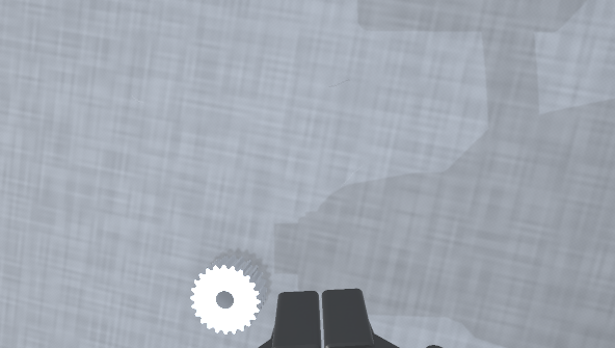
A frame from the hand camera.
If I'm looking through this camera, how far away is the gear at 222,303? 0.144 meters
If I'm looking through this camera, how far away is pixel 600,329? 0.135 meters
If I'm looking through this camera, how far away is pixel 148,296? 0.157 meters
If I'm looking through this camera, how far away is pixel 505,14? 0.128 meters
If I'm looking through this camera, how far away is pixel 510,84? 0.130 meters
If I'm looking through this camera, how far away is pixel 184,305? 0.155 meters
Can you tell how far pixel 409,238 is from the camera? 0.140 meters
